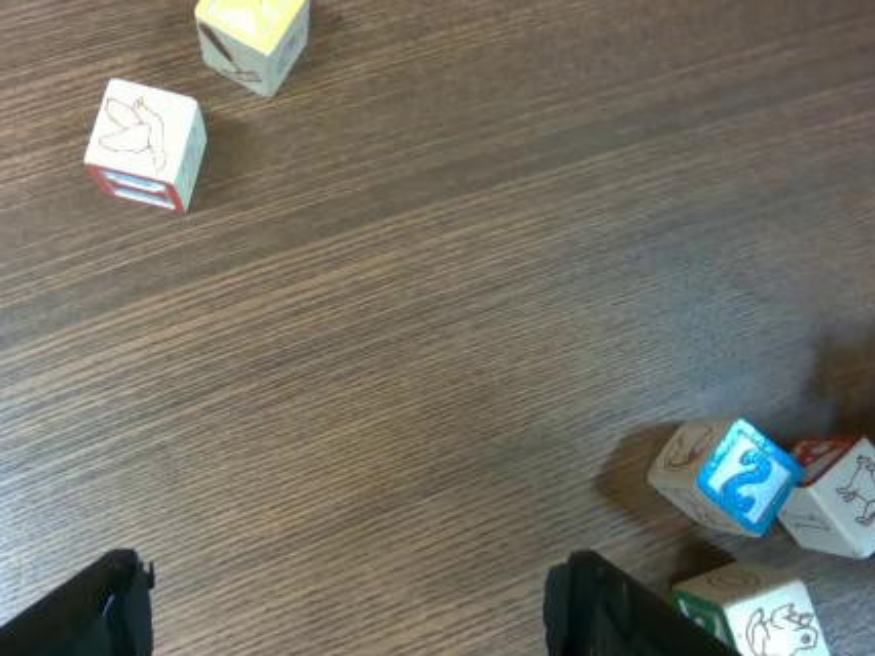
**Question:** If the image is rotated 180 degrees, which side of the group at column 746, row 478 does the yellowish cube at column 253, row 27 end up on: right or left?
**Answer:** right

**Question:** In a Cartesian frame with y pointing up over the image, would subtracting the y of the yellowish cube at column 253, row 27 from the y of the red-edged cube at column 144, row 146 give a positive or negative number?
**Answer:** negative

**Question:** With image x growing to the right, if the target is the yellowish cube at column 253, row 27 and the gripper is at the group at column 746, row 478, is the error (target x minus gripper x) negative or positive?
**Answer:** negative

